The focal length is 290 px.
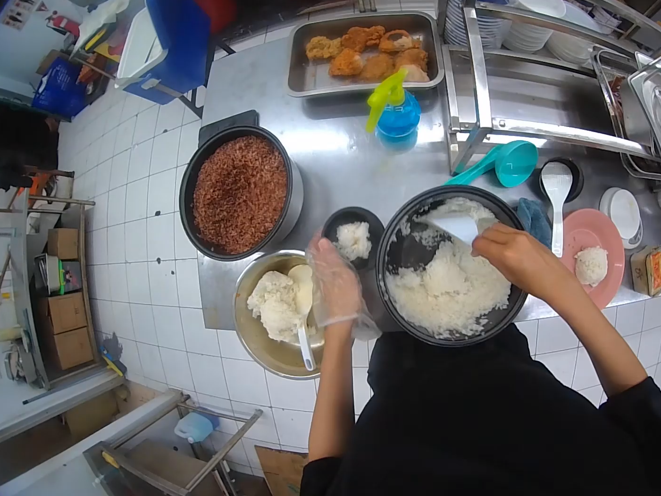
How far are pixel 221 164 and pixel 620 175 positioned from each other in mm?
919

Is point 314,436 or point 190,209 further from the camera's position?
point 190,209

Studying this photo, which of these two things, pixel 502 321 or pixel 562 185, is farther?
pixel 562 185

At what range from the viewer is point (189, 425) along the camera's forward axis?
4.644 ft

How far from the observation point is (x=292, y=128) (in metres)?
0.57

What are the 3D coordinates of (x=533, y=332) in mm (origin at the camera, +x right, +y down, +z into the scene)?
(945, 403, 1078)

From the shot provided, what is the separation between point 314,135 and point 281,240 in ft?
0.72

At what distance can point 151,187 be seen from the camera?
1.71m

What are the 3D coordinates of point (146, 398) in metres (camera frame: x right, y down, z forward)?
(-1.653, 1.248, 1.880)

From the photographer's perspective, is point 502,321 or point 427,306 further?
point 427,306

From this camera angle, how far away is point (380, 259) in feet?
1.32

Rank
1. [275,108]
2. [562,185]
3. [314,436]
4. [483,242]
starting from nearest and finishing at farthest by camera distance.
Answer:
[483,242] < [314,436] < [562,185] < [275,108]

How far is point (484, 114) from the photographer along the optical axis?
10.59 inches

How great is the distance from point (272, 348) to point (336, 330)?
23.8 cm

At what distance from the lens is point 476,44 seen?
0.25 m

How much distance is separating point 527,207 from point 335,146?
379 mm

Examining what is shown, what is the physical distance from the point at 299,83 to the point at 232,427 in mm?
1917

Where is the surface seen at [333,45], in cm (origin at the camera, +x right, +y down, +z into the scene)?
(-1.0, -43.7, 51.5)

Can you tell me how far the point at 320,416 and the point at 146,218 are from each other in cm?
190.1

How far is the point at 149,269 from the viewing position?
1.73m

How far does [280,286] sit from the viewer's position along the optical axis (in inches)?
20.61

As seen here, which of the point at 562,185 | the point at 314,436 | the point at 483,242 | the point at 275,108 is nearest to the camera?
the point at 483,242

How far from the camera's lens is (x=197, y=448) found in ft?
5.18
